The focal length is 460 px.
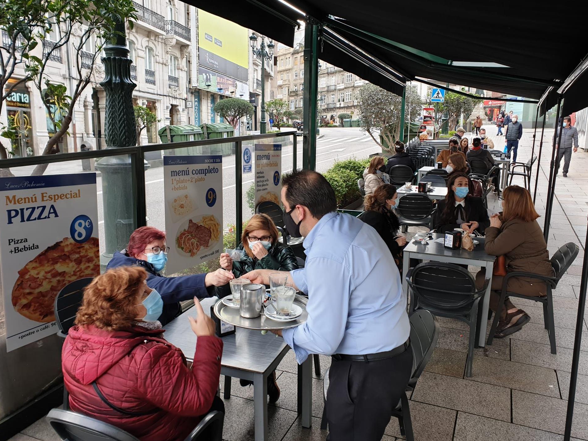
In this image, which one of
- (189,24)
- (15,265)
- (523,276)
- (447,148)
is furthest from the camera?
(189,24)

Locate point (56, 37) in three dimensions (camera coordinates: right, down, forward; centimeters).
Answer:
(-1597, -1231, 3055)

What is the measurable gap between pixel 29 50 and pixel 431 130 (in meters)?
24.0

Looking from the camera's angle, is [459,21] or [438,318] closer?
[459,21]

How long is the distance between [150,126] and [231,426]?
29.4 meters

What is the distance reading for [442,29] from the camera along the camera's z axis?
146 inches

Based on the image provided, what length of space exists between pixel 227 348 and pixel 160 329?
1.28 feet

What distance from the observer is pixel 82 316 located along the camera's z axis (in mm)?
1661

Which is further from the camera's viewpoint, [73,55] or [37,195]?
[73,55]

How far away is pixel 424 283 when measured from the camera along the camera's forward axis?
3.63 m

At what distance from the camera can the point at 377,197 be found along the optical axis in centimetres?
468

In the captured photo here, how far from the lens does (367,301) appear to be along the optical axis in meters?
1.79

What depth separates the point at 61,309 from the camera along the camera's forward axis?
254cm

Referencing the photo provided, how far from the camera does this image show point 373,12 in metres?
3.65

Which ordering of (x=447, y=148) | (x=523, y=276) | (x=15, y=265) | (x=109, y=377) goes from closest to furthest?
(x=109, y=377)
(x=15, y=265)
(x=523, y=276)
(x=447, y=148)

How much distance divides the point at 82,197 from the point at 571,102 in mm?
4922

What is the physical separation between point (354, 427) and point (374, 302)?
578 millimetres

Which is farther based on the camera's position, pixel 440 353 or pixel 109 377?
pixel 440 353

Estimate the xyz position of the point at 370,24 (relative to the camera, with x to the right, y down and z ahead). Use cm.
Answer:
(74, -191, 441)

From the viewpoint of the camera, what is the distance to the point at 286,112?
61.2 m

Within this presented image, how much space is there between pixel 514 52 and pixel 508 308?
2347 millimetres

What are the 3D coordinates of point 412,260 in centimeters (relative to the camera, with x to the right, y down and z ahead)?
(137, 47, 526)

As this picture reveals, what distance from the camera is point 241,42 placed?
69.1 metres
